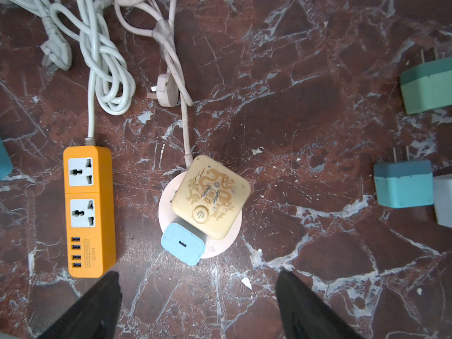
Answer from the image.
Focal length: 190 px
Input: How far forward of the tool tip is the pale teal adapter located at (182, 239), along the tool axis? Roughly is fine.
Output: 8 centimetres
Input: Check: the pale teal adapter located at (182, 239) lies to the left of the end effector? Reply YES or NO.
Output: YES
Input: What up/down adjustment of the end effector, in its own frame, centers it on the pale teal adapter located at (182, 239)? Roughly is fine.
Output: 5 centimetres down
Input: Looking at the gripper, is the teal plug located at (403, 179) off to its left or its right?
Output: Right
